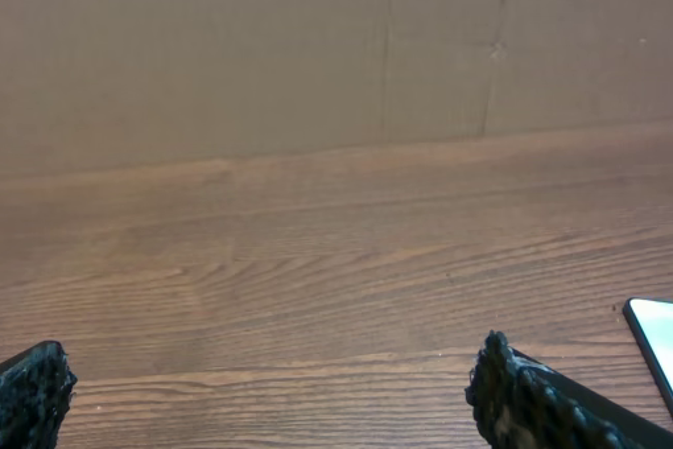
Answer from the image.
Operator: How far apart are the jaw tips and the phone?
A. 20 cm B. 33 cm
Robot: B
